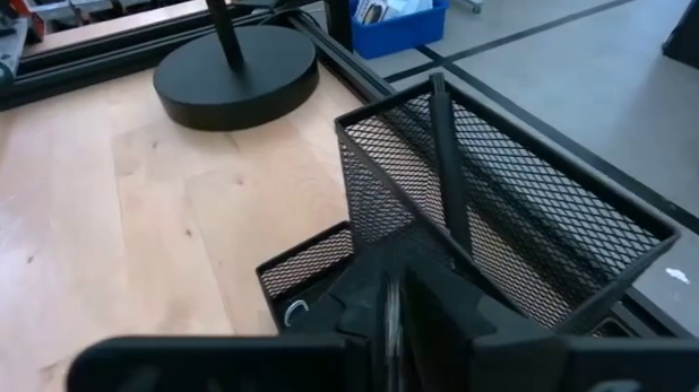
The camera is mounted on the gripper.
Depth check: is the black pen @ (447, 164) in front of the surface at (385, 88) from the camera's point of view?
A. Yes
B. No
A
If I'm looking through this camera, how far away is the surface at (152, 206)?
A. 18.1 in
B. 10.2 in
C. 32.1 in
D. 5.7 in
B
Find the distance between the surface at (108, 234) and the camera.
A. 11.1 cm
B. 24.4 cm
B
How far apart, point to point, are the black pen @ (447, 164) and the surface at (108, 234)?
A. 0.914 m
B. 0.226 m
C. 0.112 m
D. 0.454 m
B
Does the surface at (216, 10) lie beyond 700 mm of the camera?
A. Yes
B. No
B
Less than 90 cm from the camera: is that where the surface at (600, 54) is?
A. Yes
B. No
B
